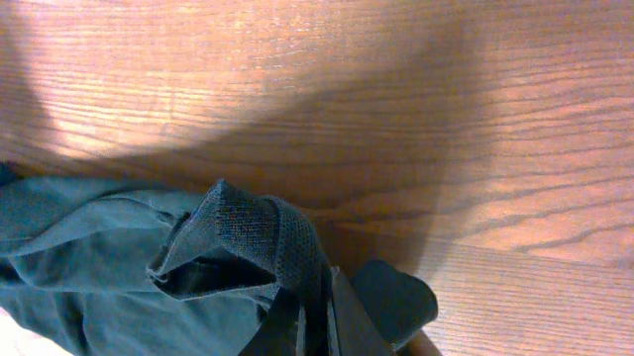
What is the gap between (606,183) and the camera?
0.758 ft

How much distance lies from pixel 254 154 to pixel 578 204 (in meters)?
0.262

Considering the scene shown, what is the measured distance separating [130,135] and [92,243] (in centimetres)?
12.3

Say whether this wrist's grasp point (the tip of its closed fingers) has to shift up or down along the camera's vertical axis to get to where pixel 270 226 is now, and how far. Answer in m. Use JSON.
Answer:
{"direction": "up", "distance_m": 0.021}

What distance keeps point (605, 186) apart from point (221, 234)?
0.908ft

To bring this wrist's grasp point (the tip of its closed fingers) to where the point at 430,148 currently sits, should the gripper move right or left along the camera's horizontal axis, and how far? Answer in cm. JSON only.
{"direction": "right", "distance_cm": 9.4}

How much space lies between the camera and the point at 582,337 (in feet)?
0.815

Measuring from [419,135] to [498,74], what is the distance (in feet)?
0.235

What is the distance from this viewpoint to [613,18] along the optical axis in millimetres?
218

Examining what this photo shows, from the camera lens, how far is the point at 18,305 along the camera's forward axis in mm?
370

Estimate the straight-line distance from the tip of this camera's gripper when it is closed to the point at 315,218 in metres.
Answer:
0.194

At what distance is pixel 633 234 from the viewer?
0.760 feet

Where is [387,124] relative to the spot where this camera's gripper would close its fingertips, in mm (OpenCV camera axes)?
(61, -78, 168)

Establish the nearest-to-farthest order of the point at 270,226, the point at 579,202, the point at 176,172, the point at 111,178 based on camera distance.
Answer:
the point at 270,226 < the point at 579,202 < the point at 176,172 < the point at 111,178

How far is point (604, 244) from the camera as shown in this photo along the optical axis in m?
0.237

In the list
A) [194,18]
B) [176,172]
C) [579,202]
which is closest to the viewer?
[579,202]

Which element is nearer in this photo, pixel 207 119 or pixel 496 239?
pixel 496 239

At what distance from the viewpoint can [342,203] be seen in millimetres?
281

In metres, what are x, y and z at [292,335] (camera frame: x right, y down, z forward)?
(-0.004, 0.033, 0.067)

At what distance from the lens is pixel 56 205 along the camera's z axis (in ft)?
1.101

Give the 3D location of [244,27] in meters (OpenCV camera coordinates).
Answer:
(-0.061, -0.131, 0.282)

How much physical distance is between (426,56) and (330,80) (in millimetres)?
78

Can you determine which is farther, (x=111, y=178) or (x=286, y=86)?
(x=111, y=178)

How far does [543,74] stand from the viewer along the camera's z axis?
23.2cm

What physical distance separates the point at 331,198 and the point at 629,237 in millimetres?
222

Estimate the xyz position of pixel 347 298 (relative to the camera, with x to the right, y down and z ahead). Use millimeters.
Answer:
(8, 29, 77)

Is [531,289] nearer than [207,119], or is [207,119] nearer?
[531,289]
